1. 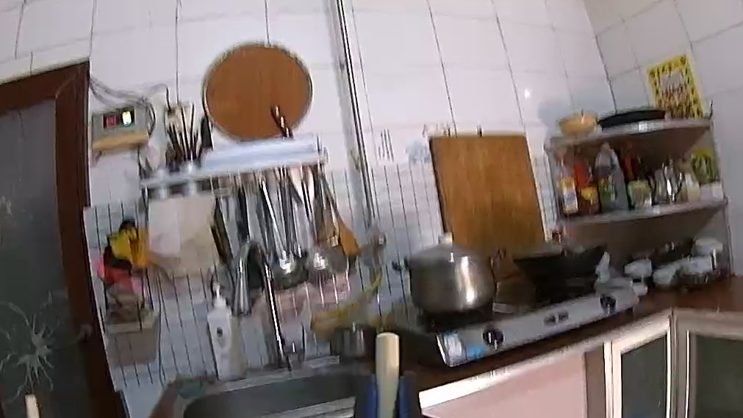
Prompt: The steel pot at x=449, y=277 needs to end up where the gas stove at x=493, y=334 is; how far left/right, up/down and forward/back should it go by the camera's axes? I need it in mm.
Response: Right 102mm / down 140mm / back 93mm

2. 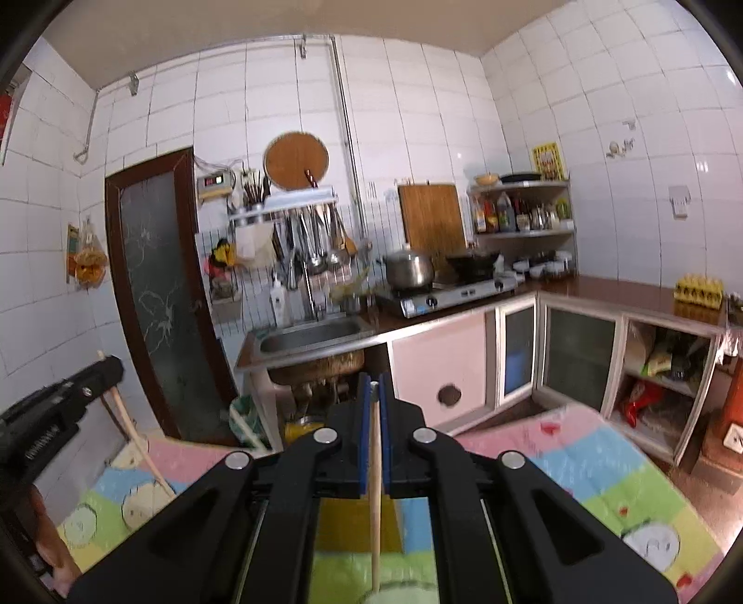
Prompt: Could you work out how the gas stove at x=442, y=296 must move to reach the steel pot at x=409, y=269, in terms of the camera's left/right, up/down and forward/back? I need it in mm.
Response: Left 149mm / up 128mm / forward 49mm

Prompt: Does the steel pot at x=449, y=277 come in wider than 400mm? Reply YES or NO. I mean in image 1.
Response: NO

